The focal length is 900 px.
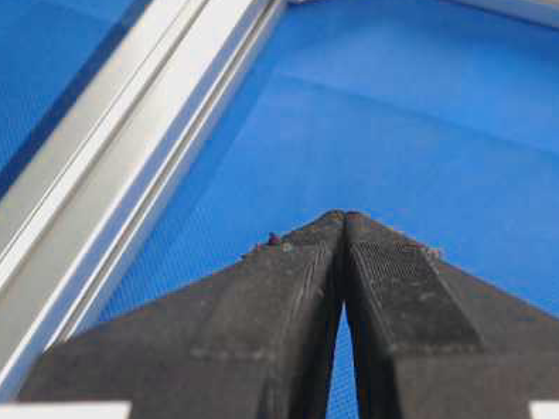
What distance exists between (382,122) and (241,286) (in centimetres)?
20.6

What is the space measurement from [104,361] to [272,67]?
0.25 meters

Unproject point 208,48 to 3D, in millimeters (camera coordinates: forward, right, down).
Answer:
(284, -22, -50)

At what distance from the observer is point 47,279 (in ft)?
0.75

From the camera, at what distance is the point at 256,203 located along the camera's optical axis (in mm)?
278

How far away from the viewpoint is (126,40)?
287mm

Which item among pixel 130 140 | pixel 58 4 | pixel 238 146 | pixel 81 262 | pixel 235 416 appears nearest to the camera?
pixel 235 416

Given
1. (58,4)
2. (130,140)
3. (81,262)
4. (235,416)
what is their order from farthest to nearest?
(58,4), (130,140), (81,262), (235,416)

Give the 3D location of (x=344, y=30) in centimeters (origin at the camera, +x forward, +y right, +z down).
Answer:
(32.8, 2.4, -6.5)

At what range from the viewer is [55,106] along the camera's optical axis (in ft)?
1.00

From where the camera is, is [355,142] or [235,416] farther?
[355,142]

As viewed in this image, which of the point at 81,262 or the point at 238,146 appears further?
the point at 238,146

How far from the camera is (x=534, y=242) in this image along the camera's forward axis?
0.27 m

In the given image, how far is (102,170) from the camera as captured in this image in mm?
253

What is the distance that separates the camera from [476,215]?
0.901ft

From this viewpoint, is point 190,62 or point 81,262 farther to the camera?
point 190,62

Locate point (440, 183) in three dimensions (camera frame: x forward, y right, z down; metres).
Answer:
(0.283, 0.051, -0.008)

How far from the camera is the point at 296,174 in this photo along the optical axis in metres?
0.28

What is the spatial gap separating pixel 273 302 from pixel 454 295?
0.064 feet

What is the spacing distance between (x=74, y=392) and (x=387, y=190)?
0.709 feet

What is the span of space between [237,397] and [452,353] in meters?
0.02

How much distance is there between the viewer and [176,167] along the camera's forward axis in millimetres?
277

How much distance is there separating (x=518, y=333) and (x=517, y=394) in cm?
1.4
